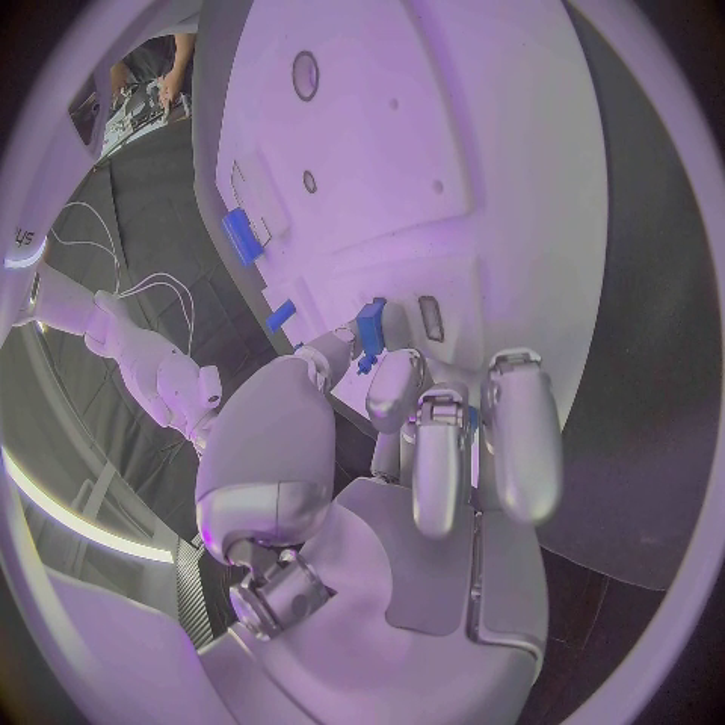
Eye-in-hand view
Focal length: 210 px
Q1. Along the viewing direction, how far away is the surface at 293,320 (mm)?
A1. 264

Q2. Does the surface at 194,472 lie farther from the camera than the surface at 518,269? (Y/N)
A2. Y

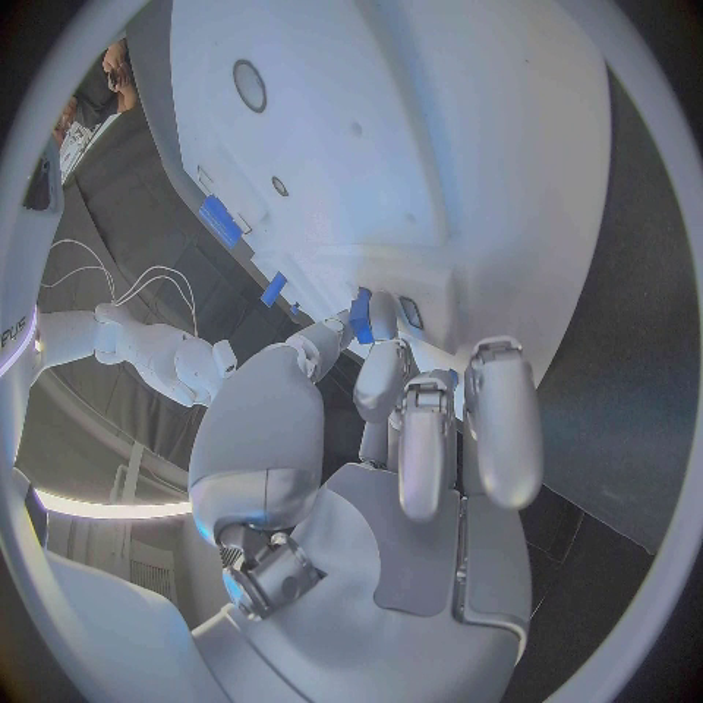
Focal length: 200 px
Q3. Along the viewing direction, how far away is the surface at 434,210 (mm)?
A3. 55

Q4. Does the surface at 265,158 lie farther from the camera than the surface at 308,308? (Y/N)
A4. N

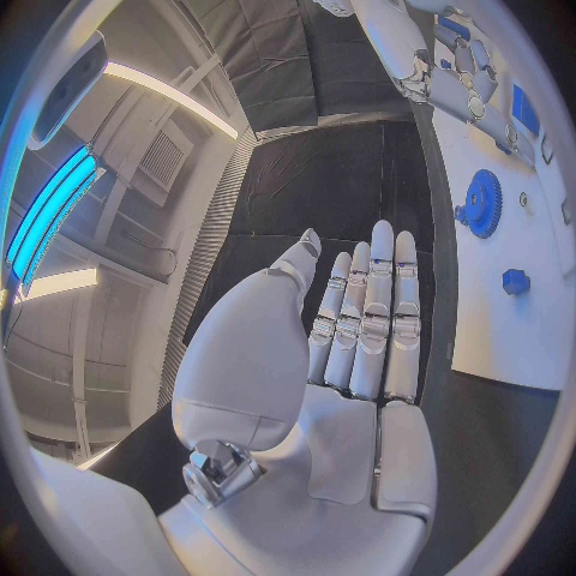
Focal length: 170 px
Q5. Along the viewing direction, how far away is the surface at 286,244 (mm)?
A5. 890

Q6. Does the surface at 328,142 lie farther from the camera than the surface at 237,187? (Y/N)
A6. N

